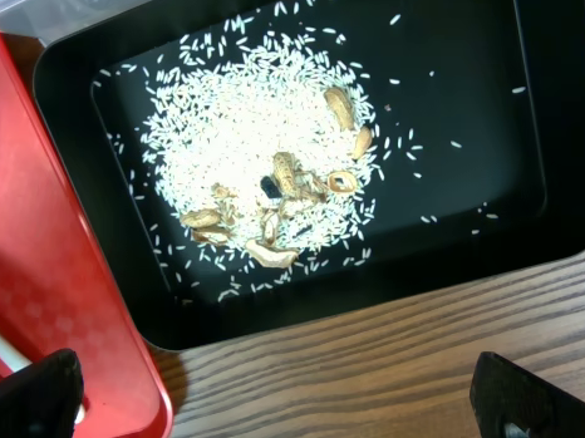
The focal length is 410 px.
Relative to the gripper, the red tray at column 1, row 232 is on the left.
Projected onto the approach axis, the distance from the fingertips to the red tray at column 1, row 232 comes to 7.1 in.
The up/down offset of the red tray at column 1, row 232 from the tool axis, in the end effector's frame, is 2.1 in down.
